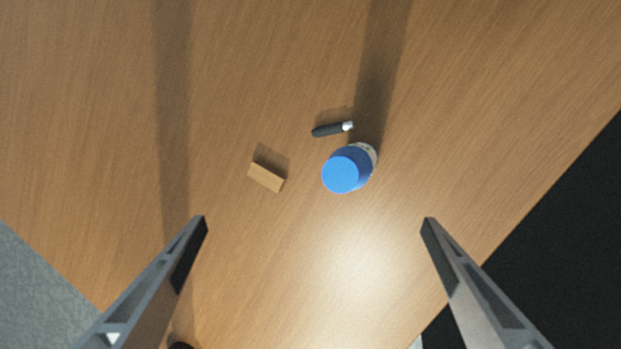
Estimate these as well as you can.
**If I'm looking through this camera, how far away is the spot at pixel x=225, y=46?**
0.361 m.

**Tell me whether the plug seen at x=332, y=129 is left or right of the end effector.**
Right.

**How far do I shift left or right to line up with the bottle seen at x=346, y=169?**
0.026 m right.

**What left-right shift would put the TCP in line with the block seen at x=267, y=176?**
0.064 m left.

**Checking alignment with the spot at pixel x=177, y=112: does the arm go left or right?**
Left.

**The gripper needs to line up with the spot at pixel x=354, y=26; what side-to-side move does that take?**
0.047 m right.

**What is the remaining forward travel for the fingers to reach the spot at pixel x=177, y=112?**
0.295 m.

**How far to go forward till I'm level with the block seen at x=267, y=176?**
0.200 m.

